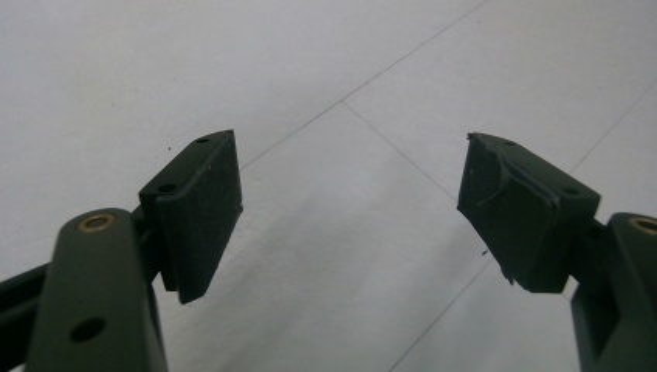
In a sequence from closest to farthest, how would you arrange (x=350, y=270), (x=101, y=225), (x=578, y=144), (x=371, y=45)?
(x=101, y=225), (x=350, y=270), (x=578, y=144), (x=371, y=45)

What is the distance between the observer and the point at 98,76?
6.51 inches

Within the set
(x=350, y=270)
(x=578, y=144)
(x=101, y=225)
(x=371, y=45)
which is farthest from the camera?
(x=371, y=45)

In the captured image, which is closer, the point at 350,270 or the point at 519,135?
the point at 350,270

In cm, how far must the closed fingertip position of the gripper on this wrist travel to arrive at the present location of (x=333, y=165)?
3.4

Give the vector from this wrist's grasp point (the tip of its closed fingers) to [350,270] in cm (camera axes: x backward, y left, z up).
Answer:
(-1.4, -0.3, -3.5)

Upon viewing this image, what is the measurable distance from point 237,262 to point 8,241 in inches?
3.45

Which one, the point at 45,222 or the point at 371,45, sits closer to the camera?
the point at 45,222

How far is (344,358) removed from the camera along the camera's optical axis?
108 millimetres

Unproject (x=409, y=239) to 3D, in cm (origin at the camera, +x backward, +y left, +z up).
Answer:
(-12.7, -3.1, -2.0)

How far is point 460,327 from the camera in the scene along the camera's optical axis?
0.370 feet

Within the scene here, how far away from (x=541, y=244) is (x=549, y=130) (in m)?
0.098

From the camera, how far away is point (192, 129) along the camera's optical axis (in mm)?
151

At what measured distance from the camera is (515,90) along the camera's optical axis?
15.9cm

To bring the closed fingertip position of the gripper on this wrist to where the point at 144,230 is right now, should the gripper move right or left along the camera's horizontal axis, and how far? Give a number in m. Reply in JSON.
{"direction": "left", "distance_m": 0.046}

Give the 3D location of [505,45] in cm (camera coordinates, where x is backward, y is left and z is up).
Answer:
(-17.3, -9.2, 7.3)

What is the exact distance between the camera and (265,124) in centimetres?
15.2

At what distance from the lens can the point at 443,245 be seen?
0.126 m

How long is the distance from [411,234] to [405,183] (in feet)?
0.072

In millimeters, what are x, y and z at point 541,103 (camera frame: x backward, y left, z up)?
(-156, -100, 39)

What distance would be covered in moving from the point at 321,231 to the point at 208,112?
78 mm

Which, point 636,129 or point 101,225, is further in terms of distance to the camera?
point 636,129

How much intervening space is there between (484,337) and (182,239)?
100 millimetres

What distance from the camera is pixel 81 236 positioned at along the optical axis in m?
0.067

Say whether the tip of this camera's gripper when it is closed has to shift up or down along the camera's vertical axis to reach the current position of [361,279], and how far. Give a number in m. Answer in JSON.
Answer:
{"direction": "down", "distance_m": 0.038}

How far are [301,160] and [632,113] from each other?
15.4cm

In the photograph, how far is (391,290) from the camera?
0.118 metres
